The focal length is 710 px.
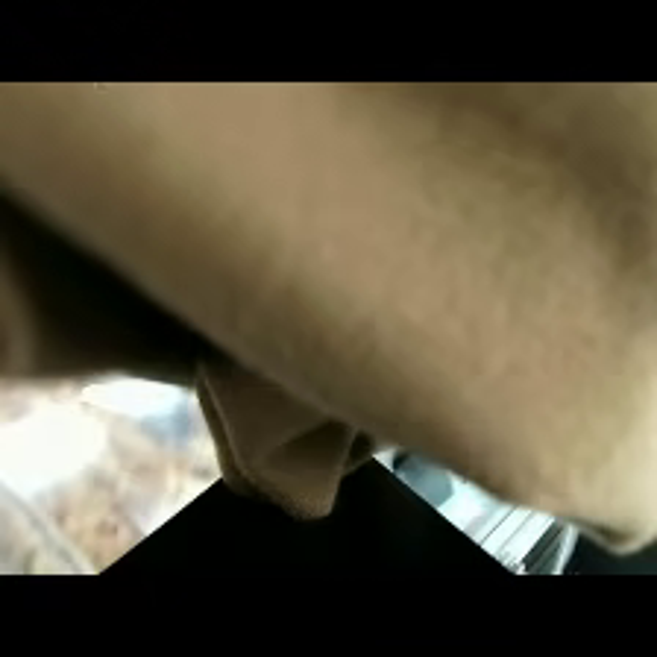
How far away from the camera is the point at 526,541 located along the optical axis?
18.12 inches

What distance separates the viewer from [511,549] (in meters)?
0.447
